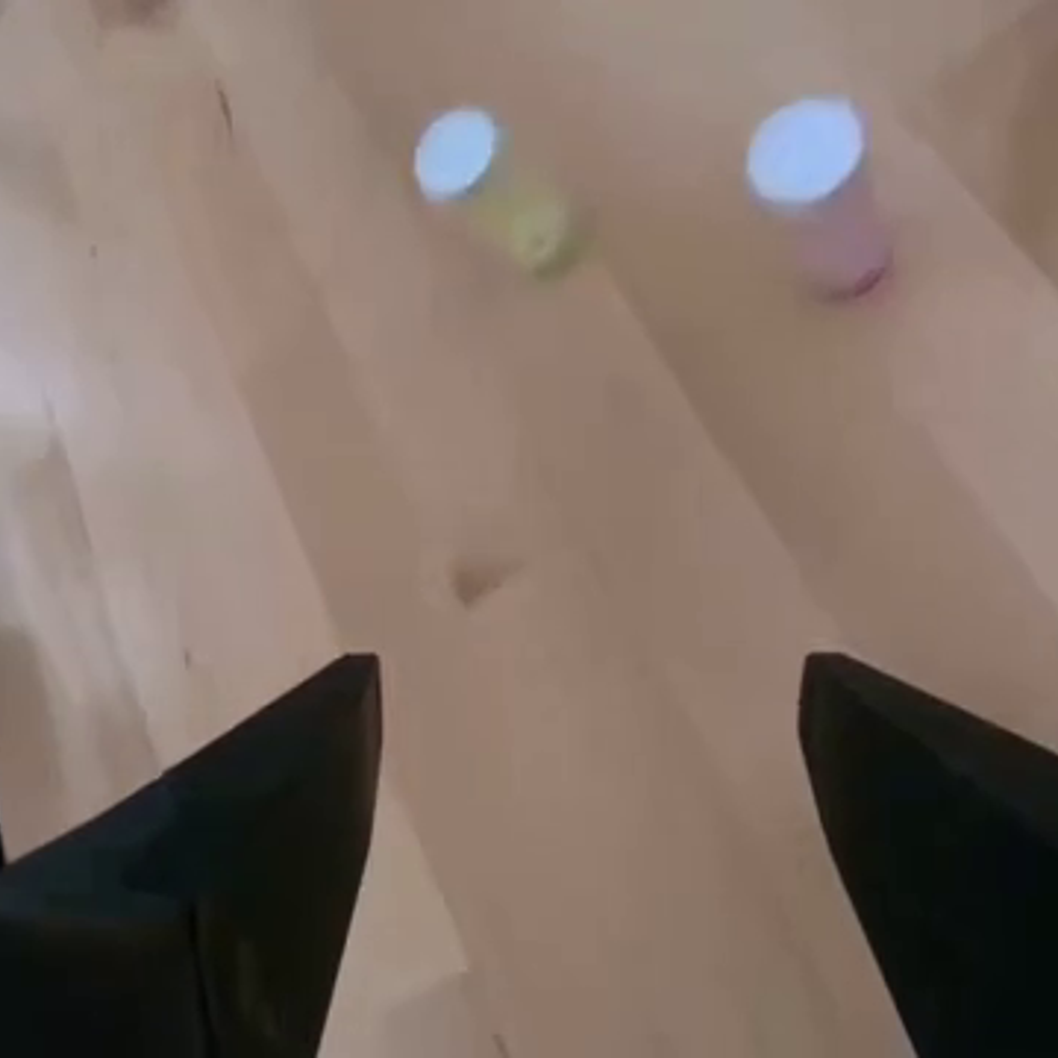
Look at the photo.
After turning the printed photo 360 degrees, which side of the yellowish bottle near (471, 180) is the pink bottle near (812, 186) on, left or right?
Answer: Right.
Which way in the image would the pink bottle near (812, 186) need to slide to cover the yellowish bottle near (471, 180), left or right?
Answer: Left.
